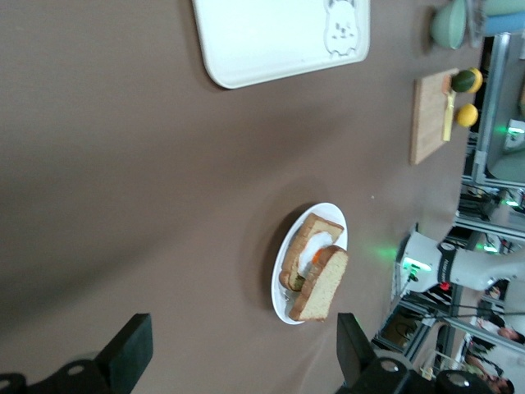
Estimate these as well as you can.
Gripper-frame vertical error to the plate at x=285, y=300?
down by 5.6 inches
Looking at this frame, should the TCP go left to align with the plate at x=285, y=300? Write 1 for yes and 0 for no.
0
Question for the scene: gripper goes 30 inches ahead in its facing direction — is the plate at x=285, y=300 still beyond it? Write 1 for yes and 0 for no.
0
